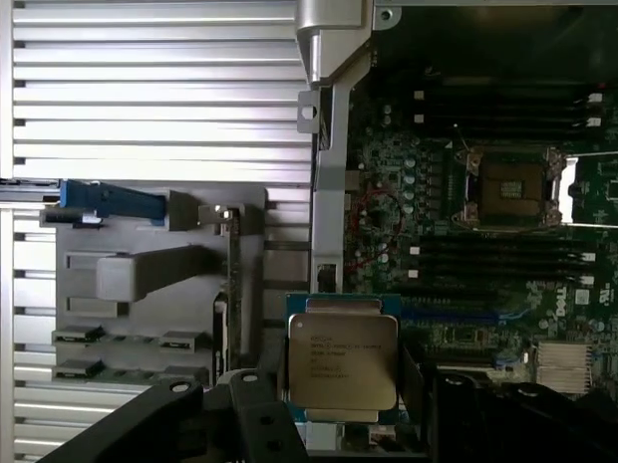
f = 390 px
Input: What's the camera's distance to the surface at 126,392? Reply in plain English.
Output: Seen from the camera, the surface at 126,392 lies at a depth of 39.3 centimeters.
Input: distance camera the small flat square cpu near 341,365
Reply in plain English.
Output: The small flat square cpu near 341,365 lies at roughly 13.5 centimeters from the camera.
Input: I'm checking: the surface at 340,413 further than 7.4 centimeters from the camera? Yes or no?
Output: Yes
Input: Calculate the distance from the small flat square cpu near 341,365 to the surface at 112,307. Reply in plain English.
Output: The segment joining the small flat square cpu near 341,365 and the surface at 112,307 has a length of 32.3 centimeters.
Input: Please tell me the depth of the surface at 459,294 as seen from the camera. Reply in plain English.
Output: The distance from the camera to the surface at 459,294 is 35.8 centimeters.
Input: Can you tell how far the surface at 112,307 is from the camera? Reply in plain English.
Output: The surface at 112,307 is at a depth of 38.4 centimeters.
